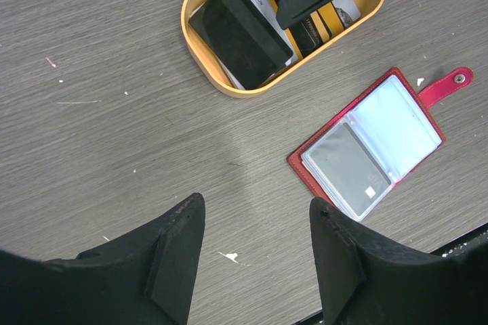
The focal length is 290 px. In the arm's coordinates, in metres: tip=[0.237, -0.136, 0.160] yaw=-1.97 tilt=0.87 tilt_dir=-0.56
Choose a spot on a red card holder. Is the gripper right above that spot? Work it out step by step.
Red card holder: pixel (459, 78)
Spot straight below the gripper: (231, 179)
Offset right in the image: about 0.237 m
Offset up in the image: about 0.104 m
Image right, in the arm's axes = (cos(yaw), sin(yaw)) = (cos(-1.97), sin(-1.97)) = (-0.389, -0.921)
Image up, in the arm's axes = (-sin(yaw), cos(yaw)) = (0.921, -0.389)
Move = offset right * image right + offset up * image up = 0.237 * (-0.389, -0.921) + 0.104 * (0.921, -0.389) = (0.004, -0.259) m
Target = tip + move = (0.237, -0.136) + (0.004, -0.259) = (0.241, -0.395) m
Distance to move = sqrt(0.004^2 + (-0.259)^2) = 0.259 m
Lined up (within 0.02 m)? 0.259 >= 0.02, so no
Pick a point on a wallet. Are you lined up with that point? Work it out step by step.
Wallet: pixel (381, 135)
Spot straight below the gripper: (231, 179)
Offset right in the image: about 0.159 m
Offset up in the image: about 0.044 m
Image right, in the arm's axes = (cos(yaw), sin(yaw)) = (cos(-1.97), sin(-1.97)) = (-0.389, -0.921)
Image up, in the arm's axes = (-sin(yaw), cos(yaw)) = (0.921, -0.389)
Move = offset right * image right + offset up * image up = 0.159 * (-0.389, -0.921) + 0.044 * (0.921, -0.389) = (-0.021, -0.164) m
Target = tip + move = (0.237, -0.136) + (-0.021, -0.164) = (0.216, -0.300) m
Distance to move = sqrt((-0.021)^2 + (-0.164)^2) = 0.165 m
Lined up (within 0.02 m)? 0.165 >= 0.02, so no
